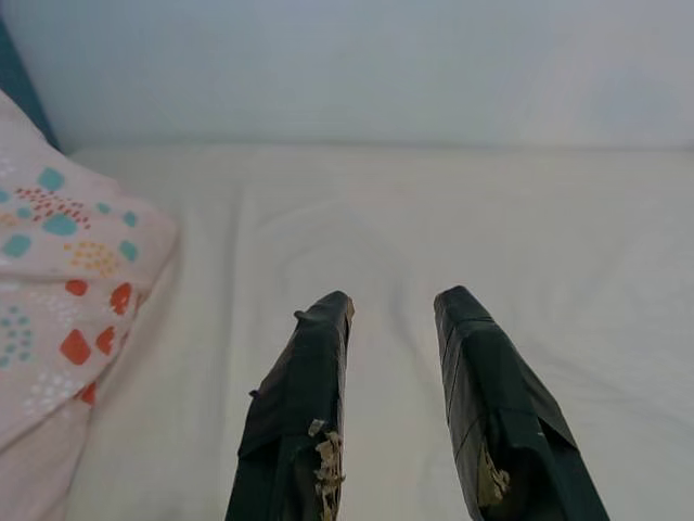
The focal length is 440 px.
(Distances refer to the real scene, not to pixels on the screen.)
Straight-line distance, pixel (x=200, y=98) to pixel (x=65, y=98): 0.25m.
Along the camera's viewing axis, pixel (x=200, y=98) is 0.80m out.
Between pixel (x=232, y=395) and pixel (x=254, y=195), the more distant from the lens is pixel (x=254, y=195).
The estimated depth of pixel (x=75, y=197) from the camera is 0.46m.
